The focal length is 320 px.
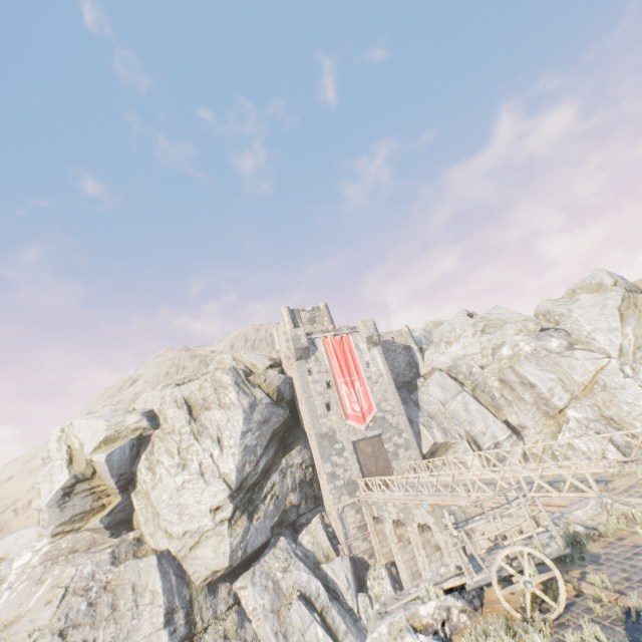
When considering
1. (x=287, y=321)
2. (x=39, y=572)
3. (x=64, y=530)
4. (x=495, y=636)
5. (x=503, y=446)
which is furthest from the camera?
(x=287, y=321)

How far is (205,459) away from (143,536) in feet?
20.4

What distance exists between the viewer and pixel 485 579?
6.29 meters

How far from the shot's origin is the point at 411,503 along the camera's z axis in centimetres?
1880

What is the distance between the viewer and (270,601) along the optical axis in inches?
768

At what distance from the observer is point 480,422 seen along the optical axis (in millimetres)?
29469

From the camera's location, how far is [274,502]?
23.5m

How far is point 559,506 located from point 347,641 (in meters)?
15.8

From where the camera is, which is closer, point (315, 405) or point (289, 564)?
point (289, 564)

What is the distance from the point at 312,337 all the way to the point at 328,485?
1244 centimetres

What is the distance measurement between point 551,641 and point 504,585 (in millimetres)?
2171

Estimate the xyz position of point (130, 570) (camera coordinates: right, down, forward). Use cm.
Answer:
(-1179, 1546, 1991)

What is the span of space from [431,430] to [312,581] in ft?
51.5

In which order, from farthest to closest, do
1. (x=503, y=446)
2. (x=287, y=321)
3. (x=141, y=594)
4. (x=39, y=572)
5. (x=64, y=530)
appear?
(x=287, y=321) → (x=503, y=446) → (x=64, y=530) → (x=39, y=572) → (x=141, y=594)

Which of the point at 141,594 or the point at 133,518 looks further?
the point at 133,518

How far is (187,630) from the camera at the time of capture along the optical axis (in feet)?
58.6

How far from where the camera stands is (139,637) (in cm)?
1714

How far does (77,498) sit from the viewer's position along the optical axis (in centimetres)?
2336

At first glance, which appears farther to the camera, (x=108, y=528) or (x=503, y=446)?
(x=503, y=446)

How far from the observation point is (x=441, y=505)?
16.8m

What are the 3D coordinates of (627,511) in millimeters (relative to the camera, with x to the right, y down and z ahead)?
(8540, 5297, 8945)

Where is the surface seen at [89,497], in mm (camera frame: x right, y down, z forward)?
(-17040, 12974, 23656)

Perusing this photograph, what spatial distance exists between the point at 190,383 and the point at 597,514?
27.1 m
